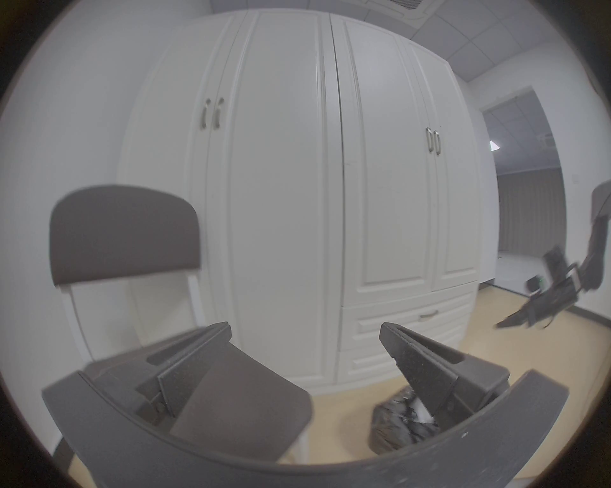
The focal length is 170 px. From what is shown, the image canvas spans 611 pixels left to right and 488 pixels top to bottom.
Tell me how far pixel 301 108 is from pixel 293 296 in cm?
57.8

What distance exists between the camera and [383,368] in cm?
56.4

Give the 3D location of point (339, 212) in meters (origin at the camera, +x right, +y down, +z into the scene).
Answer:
(0.100, -0.093, 0.468)

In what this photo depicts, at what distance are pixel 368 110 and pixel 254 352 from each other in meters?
0.912

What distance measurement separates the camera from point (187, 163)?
0.394 meters

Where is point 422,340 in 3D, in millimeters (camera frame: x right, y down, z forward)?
(53, 43, 58)

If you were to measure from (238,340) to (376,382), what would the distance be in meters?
0.642

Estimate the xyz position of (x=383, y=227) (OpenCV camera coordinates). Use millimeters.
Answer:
(248, -53, 492)

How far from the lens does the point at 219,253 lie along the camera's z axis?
17.24 inches

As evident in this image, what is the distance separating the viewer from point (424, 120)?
471mm

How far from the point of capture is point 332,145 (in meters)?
0.443

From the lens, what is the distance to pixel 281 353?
496 mm

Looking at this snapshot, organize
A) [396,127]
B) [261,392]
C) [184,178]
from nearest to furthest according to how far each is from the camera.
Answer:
[261,392], [184,178], [396,127]

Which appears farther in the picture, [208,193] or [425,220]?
[425,220]

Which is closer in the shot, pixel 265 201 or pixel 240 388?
pixel 240 388

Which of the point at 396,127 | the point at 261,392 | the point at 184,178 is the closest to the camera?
the point at 261,392

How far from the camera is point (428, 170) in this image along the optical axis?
495mm

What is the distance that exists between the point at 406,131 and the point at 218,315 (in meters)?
0.903

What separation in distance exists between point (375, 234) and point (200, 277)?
1.808 ft

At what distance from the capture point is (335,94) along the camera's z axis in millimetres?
423

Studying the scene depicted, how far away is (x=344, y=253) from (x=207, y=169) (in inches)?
18.58

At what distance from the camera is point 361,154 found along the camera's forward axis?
1.500ft

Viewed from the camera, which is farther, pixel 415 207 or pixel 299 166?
pixel 415 207
